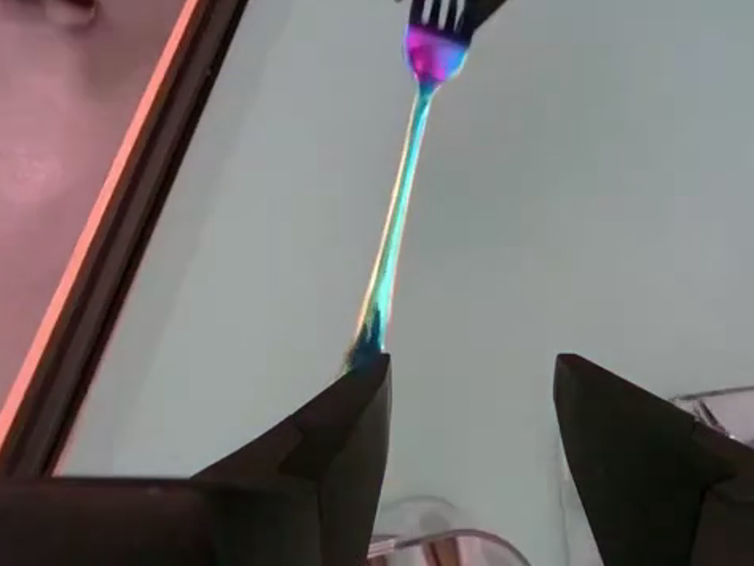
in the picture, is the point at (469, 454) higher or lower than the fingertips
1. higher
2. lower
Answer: 2.
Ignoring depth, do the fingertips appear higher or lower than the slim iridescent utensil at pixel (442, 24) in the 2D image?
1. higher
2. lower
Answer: 2.
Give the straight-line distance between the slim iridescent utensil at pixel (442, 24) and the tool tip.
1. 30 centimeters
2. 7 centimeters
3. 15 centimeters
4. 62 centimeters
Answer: 3.
